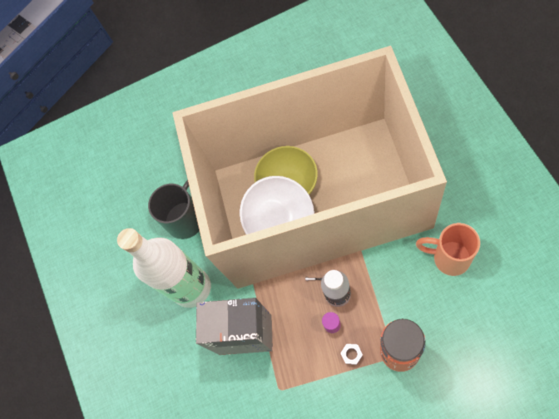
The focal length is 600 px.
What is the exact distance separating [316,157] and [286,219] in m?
0.157

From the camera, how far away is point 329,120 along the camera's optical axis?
1131 millimetres

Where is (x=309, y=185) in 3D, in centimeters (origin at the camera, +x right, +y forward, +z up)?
(5.8, 113.8, 4.5)

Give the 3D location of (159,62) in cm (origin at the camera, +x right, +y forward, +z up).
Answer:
(-48.9, 246.4, 59.8)

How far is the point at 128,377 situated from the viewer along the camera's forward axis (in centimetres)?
108.3

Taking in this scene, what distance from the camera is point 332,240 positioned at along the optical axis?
0.998m

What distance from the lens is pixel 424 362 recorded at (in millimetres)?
1011

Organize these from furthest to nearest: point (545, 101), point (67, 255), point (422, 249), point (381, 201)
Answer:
point (545, 101)
point (67, 255)
point (422, 249)
point (381, 201)

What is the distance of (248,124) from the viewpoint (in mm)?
1070

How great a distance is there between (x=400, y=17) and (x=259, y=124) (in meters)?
0.433

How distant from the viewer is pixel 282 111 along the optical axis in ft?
3.481

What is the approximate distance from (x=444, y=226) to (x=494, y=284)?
0.137 meters

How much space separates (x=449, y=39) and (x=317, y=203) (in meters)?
0.452

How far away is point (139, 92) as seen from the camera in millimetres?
1294

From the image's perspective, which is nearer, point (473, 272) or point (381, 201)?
point (381, 201)

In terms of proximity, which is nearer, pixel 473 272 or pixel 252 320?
pixel 252 320

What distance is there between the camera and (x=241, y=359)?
106.2 centimetres
